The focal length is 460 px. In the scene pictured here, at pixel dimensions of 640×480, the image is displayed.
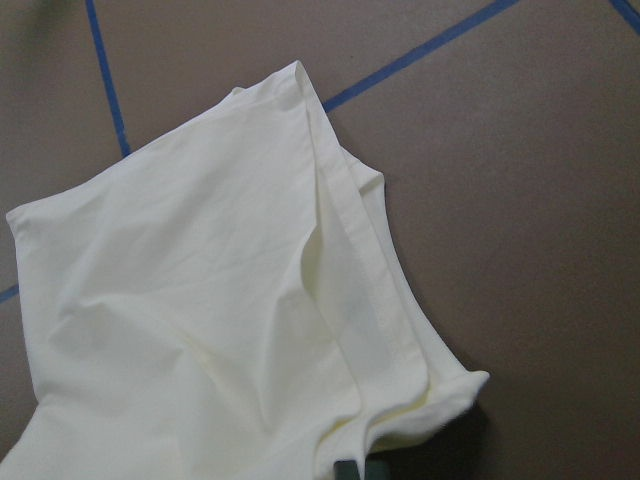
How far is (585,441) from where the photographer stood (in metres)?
0.249

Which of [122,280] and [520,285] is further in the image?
[122,280]

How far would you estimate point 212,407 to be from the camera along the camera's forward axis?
305 millimetres

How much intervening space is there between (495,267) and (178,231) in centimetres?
23.8

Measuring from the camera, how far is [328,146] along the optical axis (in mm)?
342

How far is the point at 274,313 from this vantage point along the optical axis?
305 millimetres

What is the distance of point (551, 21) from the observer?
1.052 feet

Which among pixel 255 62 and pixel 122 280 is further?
pixel 255 62

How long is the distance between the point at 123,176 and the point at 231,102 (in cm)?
11.6

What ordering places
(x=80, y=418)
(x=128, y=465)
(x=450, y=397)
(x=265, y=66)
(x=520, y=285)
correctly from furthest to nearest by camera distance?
1. (x=265, y=66)
2. (x=80, y=418)
3. (x=128, y=465)
4. (x=520, y=285)
5. (x=450, y=397)

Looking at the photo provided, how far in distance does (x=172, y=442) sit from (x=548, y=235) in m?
0.278

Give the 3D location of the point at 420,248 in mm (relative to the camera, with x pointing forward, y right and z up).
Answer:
(309, 66, -7)

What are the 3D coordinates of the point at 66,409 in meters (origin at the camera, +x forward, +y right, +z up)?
(0.360, -0.199, -0.134)

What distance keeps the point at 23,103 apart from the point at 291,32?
12.63 inches

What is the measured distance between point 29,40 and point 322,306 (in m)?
0.498

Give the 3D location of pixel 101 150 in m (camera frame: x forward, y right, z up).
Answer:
(0.442, -0.210, 0.084)

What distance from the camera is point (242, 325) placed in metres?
0.324

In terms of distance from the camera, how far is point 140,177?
0.399 metres

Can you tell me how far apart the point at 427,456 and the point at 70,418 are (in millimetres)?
269

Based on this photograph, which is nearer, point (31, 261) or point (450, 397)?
point (450, 397)

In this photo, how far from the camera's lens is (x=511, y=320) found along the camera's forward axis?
27.8cm

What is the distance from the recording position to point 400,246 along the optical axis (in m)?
0.314

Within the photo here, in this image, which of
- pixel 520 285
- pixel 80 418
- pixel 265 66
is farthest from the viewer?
pixel 265 66
